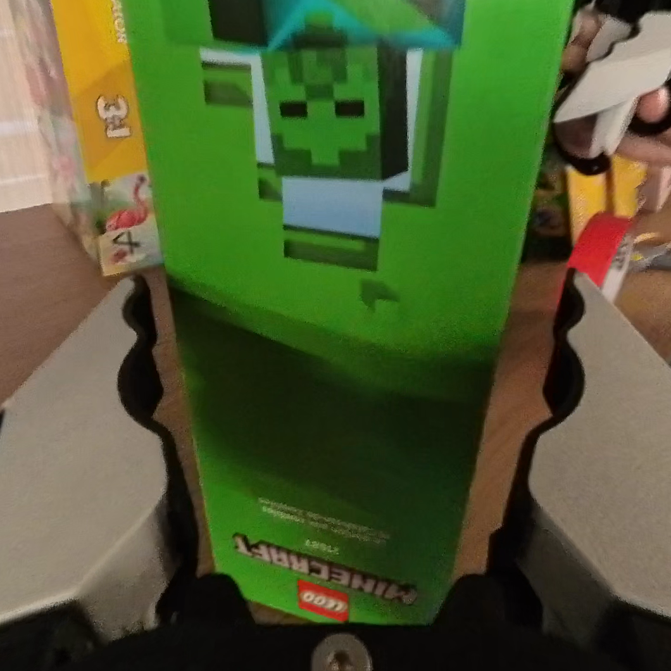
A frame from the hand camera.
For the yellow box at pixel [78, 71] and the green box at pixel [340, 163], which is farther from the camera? The yellow box is deeper.
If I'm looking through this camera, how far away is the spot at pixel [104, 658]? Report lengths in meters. About 0.054 meters from the camera.
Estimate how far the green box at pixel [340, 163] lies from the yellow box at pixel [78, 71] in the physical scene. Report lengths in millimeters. Straight line: 352 millimeters.
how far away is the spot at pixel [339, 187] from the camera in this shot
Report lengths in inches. 4.2 inches.
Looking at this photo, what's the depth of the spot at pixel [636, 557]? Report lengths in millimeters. The depth is 63 millimeters.
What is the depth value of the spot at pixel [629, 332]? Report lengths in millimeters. About 101 millimeters.
